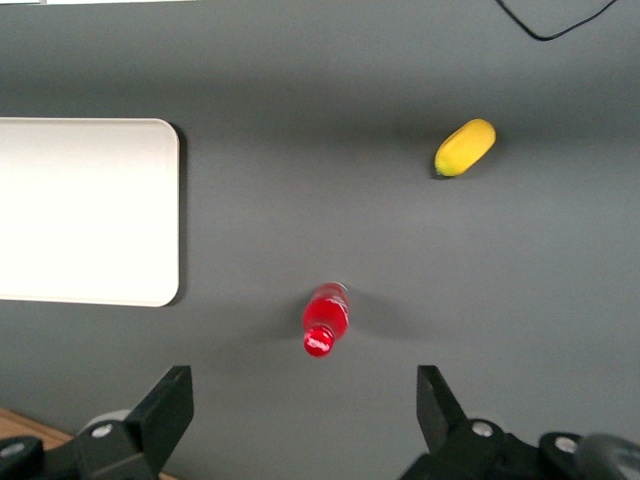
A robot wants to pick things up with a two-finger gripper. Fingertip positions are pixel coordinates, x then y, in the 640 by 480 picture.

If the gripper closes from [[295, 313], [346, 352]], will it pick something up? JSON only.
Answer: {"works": true}

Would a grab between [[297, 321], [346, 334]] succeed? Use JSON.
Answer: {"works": true}

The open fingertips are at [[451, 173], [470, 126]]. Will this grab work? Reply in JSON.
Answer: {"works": false, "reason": "too_narrow"}

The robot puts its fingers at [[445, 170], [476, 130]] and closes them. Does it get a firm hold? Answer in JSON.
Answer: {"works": false, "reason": "too_narrow"}

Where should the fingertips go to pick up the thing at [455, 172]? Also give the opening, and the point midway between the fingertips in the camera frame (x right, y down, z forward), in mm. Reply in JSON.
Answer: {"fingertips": [[444, 131], [477, 168]], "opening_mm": 64, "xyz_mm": [177, -117, 500]}

